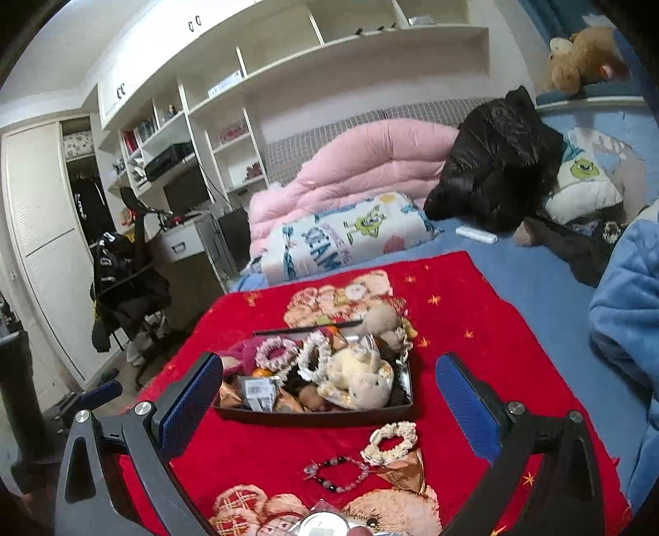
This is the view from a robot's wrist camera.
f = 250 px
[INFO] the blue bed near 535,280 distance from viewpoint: 0.463 m
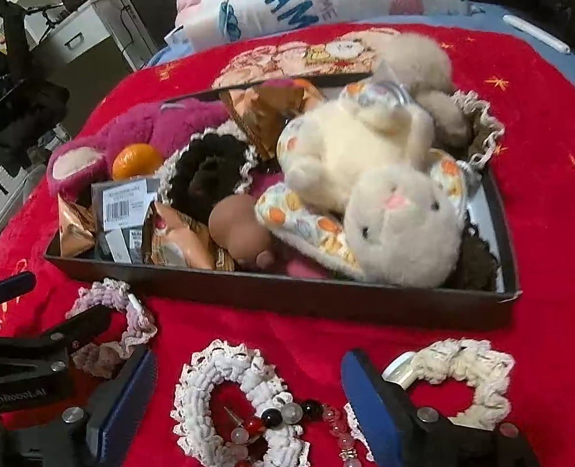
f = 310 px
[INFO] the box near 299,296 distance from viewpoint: 0.147 m
